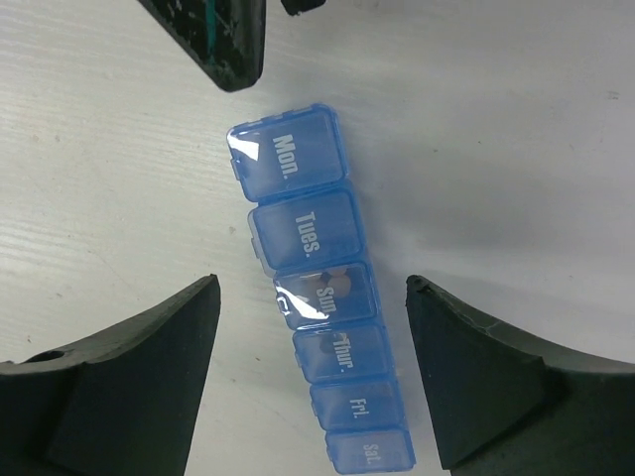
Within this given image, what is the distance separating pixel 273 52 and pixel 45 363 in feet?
0.406

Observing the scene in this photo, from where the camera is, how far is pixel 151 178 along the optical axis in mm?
169

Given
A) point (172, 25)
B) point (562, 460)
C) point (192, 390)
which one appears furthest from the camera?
point (192, 390)

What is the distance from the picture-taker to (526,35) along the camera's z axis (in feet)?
0.434

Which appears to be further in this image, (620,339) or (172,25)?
(620,339)

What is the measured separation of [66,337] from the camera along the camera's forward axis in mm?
210

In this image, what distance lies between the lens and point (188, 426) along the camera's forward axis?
0.114m

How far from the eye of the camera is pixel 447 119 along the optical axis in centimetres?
14.5

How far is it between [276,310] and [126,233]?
7.9 cm

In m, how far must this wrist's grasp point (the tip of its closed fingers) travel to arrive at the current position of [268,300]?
0.043

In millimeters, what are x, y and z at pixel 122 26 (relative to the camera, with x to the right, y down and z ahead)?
(-75, -82, 148)

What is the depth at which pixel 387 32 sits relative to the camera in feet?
0.450

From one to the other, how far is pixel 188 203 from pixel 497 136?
13.0cm

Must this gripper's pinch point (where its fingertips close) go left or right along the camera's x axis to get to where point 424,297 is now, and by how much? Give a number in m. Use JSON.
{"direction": "right", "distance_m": 0.036}

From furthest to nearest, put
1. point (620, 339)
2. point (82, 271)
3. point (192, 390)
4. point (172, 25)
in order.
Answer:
point (82, 271), point (620, 339), point (192, 390), point (172, 25)

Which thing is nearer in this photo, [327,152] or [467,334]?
[467,334]

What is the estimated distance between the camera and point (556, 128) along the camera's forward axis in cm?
14.2

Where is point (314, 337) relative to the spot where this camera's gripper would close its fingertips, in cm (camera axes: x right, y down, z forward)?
(0.0, 2.4, 1.2)

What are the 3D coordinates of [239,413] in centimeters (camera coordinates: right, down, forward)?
(-4.3, 9.7, 21.4)

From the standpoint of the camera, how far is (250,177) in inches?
5.47

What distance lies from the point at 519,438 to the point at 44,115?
20.2 cm

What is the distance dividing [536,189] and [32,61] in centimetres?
21.0

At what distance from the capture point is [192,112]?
156 millimetres

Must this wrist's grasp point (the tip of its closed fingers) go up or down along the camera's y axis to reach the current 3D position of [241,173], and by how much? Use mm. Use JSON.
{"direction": "up", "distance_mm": 41}

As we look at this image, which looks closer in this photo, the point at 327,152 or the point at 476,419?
the point at 476,419

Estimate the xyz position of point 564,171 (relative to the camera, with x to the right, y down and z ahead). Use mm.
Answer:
(94, -26, 147)

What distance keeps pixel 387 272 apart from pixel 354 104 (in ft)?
0.236
